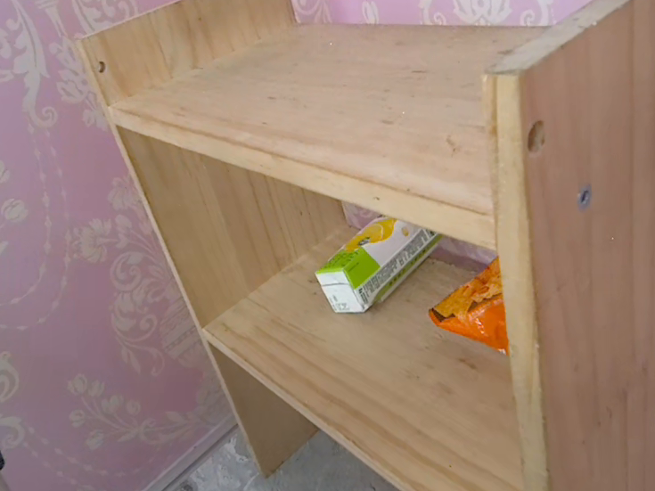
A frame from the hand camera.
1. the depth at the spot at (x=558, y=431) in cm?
26.0
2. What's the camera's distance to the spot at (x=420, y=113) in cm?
31.5
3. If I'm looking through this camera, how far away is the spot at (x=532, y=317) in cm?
22.4
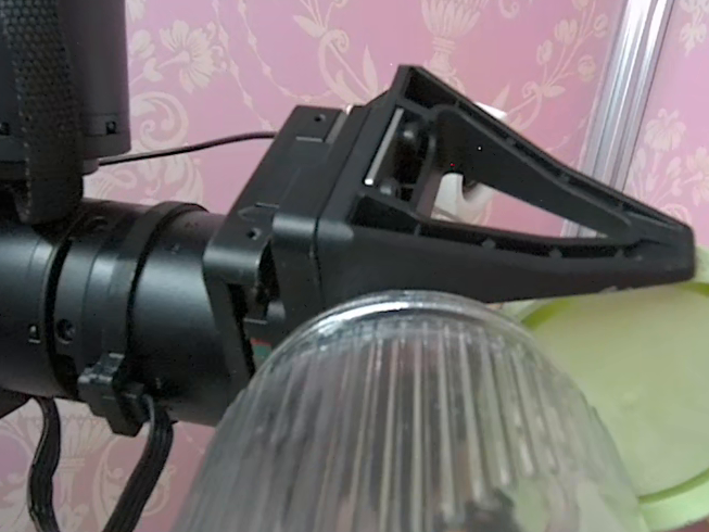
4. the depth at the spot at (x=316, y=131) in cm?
18.0
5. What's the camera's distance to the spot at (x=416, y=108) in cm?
17.1
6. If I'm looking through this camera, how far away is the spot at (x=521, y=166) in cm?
17.2
